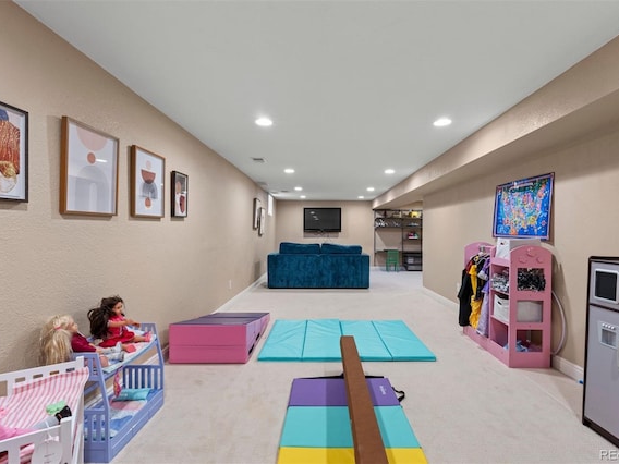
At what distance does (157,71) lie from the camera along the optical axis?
216 centimetres

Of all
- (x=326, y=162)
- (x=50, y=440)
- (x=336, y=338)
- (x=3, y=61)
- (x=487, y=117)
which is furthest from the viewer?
(x=326, y=162)

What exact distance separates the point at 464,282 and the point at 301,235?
7488mm

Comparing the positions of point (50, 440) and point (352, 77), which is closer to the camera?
point (50, 440)

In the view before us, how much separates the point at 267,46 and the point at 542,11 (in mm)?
1468

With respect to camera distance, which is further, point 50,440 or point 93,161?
point 93,161

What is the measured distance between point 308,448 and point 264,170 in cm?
459

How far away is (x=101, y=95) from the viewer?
7.06 ft

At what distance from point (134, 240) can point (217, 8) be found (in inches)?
73.1

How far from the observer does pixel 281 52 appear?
1.87m

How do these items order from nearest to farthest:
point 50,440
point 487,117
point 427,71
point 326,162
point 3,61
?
point 50,440, point 3,61, point 427,71, point 487,117, point 326,162

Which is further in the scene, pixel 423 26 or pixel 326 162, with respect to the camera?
pixel 326 162

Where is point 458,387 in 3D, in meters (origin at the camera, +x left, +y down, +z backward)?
(-1.22, 1.27, -2.38)

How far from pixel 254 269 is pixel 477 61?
6.06m

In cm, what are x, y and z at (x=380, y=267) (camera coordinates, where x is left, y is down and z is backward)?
(-253, 125, -1036)

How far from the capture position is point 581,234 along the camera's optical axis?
2.49 m

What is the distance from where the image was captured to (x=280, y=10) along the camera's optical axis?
1.51m

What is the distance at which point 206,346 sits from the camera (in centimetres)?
290

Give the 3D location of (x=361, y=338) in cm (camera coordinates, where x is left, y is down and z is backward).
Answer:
(-61, 125, -347)

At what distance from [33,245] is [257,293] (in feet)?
15.4

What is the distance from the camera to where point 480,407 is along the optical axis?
82.3 inches

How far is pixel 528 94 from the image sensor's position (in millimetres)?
2312

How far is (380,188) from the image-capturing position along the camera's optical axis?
7617 millimetres
